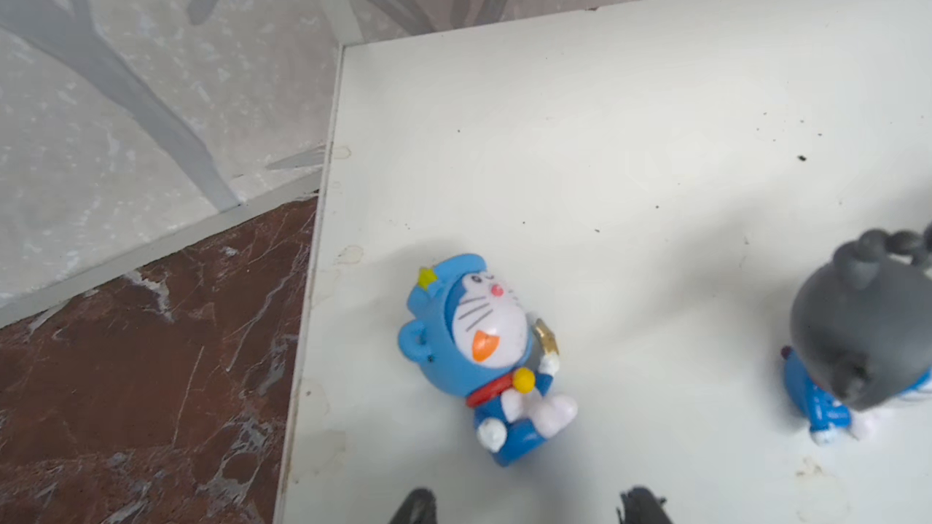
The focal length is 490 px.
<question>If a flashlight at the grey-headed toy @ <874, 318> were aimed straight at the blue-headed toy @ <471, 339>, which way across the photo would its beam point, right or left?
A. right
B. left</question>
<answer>B</answer>
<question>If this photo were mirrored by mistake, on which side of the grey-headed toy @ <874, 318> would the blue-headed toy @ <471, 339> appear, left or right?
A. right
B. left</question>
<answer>A</answer>
